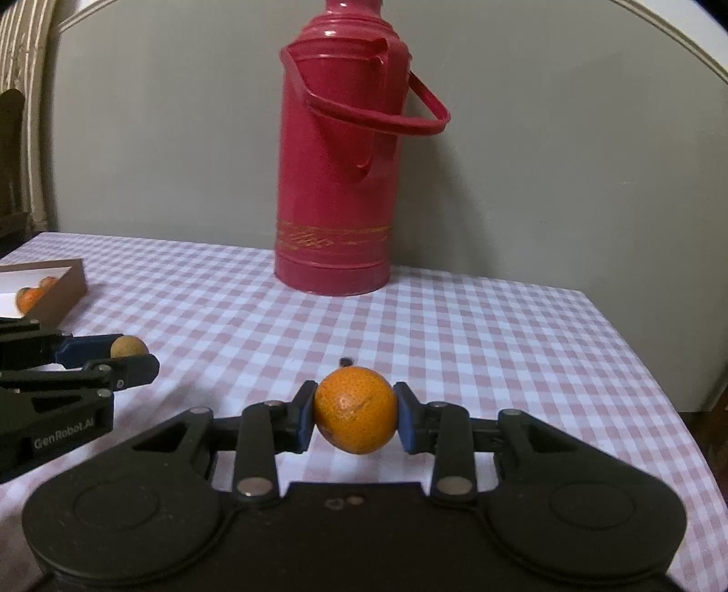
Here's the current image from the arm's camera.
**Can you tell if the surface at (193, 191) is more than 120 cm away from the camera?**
No.

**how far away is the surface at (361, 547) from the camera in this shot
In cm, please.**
About 4.3 cm.

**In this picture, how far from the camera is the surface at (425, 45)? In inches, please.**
About 14.3 in.

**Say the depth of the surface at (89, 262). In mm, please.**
About 419 mm.

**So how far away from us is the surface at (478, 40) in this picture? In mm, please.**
About 346 mm.

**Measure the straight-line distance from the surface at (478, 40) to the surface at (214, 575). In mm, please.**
About 557 mm.

